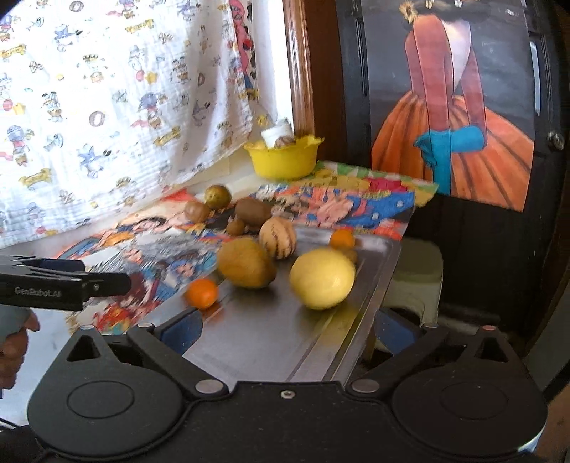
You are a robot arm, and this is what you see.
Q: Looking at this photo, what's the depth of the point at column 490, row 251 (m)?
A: In camera coordinates, the point at column 490, row 251 has a depth of 0.761 m.
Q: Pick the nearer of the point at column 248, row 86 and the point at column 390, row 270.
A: Depth-wise, of the point at column 248, row 86 and the point at column 390, row 270, the nearer is the point at column 390, row 270.
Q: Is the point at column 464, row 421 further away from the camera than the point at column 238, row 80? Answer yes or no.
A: no
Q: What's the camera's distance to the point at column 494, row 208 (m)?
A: From the viewpoint of this photo, the point at column 494, row 208 is 0.697 m away.
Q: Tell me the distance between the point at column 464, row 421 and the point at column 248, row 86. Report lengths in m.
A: The Euclidean distance from the point at column 464, row 421 to the point at column 248, row 86 measures 0.826 m.
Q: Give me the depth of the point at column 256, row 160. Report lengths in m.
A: From the lens, the point at column 256, row 160 is about 0.665 m away.
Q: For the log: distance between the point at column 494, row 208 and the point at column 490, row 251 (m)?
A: Measured in 3D, the distance from the point at column 494, row 208 to the point at column 490, row 251 is 0.164 m.
